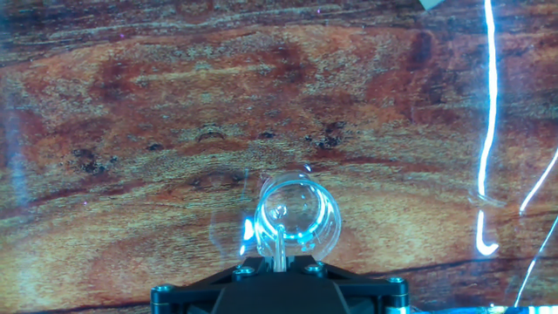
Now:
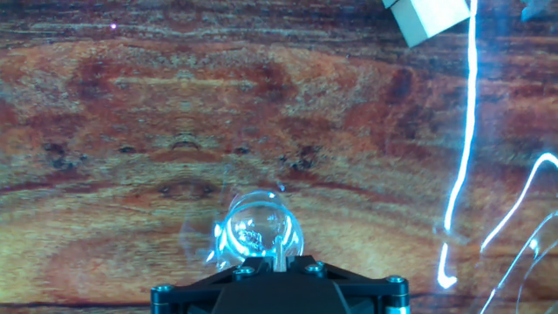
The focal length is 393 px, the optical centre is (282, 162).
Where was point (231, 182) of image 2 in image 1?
[259, 168]
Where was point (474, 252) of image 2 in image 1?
[514, 213]
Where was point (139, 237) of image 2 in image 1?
[176, 232]
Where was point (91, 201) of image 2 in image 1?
[126, 201]
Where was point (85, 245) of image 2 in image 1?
[124, 245]
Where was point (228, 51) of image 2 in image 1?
[243, 36]
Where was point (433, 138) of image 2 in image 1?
[460, 100]
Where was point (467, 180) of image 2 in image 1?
[498, 139]
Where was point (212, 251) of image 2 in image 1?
[249, 238]
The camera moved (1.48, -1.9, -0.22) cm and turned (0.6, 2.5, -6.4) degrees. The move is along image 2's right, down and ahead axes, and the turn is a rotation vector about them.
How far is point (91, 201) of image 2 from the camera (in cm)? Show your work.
Same point in image 1: (126, 201)
Lens distortion: small
With the camera's turn undone = (126, 201) rotated by (-0.6, -2.5, 6.4) degrees = (102, 187)
Disparity in y = 187 - 201 = -14 px
Pixels from centre = 187 - 162 = 25 px
Depth = (focal length * move down - pixels from centre * move ahead) / disparity = (393 * (-1.9) - 25 * (-0.22)) / (-14) = (-746.7 - (-5.5)) / (-14) = -741.2 / (-14) = 52.9 cm
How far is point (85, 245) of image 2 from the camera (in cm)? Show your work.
Same point in image 1: (124, 245)
Lens distortion: small
With the camera's turn undone = (124, 245) rotated by (-0.6, -2.5, 6.4) degrees = (95, 231)
Disparity in y = 231 - 245 = -14 px
Pixels from centre = 231 - 162 = 69 px
Depth = (focal length * move down - pixels from centre * move ahead) / disparity = (393 * (-1.9) - 69 * (-0.22)) / (-14) = (-746.7 - (-15.18)) / (-14) = -731.52 / (-14) = 52.3 cm
